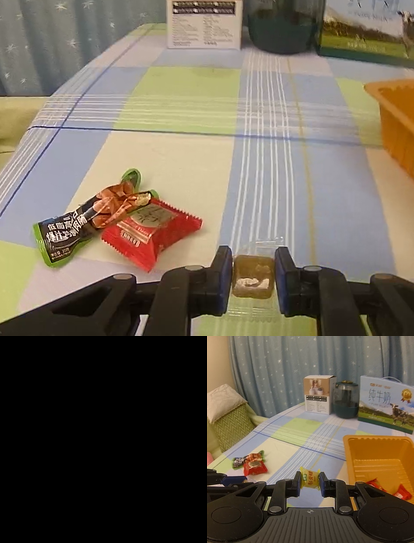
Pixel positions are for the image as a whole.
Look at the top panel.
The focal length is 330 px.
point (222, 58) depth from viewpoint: 528 mm
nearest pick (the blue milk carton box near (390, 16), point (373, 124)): point (373, 124)
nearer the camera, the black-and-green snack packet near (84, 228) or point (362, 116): the black-and-green snack packet near (84, 228)
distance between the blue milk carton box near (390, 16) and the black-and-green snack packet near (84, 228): 566 mm
